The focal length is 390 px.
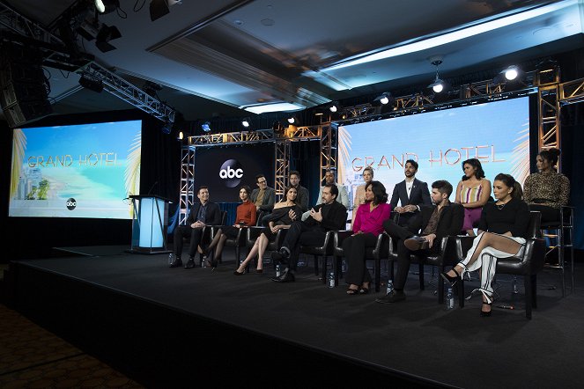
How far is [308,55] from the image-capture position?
6.57 metres

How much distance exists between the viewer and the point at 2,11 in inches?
199

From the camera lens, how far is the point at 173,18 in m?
5.10

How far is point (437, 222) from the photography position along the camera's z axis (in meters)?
3.33

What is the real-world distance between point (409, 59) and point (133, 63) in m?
4.64

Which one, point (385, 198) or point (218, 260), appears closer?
point (385, 198)

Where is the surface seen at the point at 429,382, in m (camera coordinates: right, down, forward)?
(0.50, 0.68, 1.42)

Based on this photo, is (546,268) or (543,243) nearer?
(543,243)

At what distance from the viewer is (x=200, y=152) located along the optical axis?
9.46 m

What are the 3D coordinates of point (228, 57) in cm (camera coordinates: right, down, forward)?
(-106, -229, 654)

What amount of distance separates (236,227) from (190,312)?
237cm

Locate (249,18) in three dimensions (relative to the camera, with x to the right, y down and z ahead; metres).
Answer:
(-0.58, -2.42, 5.36)

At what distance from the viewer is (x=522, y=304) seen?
10.1 ft

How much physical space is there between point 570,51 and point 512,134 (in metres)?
1.91

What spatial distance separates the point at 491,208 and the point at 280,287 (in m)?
1.92

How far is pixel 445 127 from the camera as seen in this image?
6250 millimetres

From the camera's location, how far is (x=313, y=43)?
6125 mm

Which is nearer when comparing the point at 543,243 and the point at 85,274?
the point at 543,243

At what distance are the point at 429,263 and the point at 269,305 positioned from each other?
1338 millimetres

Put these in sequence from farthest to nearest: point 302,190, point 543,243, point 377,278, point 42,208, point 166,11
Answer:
point 42,208
point 302,190
point 166,11
point 377,278
point 543,243

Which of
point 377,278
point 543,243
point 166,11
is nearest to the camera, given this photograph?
point 543,243

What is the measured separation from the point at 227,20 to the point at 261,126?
4312 mm

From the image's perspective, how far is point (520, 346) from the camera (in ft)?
6.40
